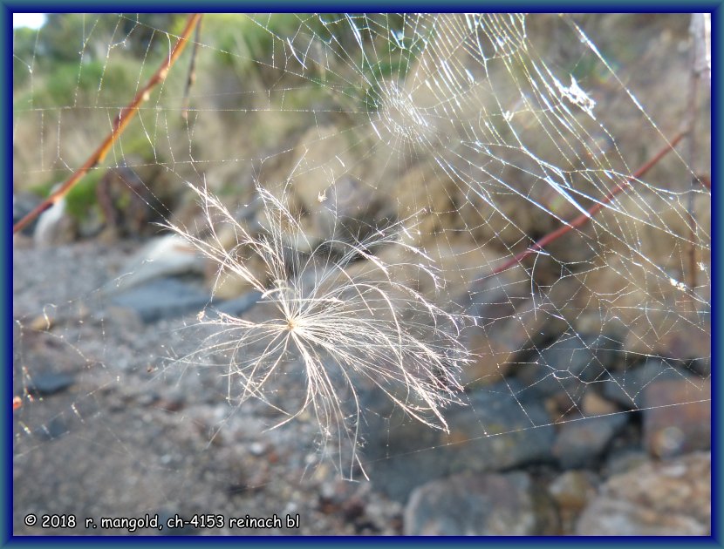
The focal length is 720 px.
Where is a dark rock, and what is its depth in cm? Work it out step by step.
Location: (459, 447)
Edge pixels: (365, 459), (548, 421)
Size in the image = √((548 - 365)² + (459 - 421)²) = 187 px
Actual size ≈ 17.0 cm
Depth = focal length · actual size / size in the image = 720 · 17.0 / 187 = 65.5 cm
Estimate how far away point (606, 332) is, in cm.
50.5
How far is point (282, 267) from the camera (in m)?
0.388
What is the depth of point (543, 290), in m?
0.493
